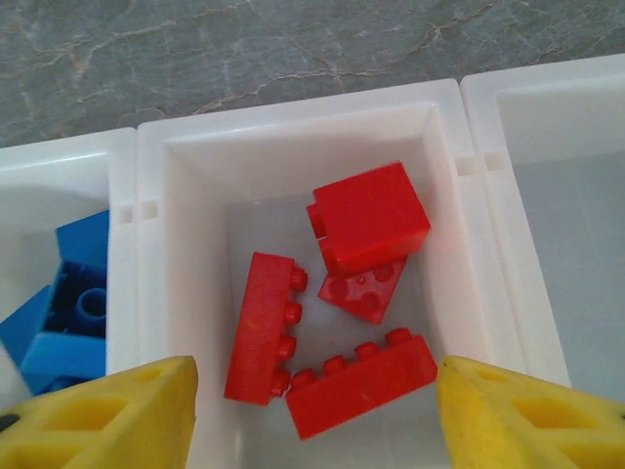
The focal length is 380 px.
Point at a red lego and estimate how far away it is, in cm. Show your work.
Location: (257, 380)
Edge pixels: (253, 402), (281, 256)
Span in pixels = √((281 - 253)² + (402 - 256)²) = 149 px
True span ≈ 6.3 cm
Distance from the camera = focal length · true span / span in pixels = 380 · 6.3 / 149 = 16.1 cm
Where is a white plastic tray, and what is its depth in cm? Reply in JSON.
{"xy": [548, 122], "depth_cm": 15.6}
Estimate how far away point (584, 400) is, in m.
0.068
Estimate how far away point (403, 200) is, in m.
0.152
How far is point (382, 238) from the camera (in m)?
0.150
